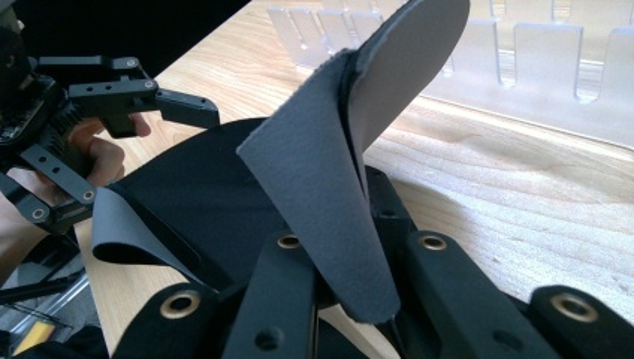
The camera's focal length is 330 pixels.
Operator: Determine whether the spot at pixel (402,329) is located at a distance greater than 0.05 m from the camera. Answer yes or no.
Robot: Yes.
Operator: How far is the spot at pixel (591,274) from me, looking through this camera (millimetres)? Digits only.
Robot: 144
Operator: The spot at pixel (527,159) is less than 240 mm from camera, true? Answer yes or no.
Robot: Yes.
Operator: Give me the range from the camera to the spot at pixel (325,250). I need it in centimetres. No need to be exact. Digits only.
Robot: 7
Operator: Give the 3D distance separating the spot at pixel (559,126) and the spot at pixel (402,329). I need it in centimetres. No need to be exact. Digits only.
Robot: 18
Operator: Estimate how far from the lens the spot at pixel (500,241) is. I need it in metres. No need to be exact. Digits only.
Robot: 0.17
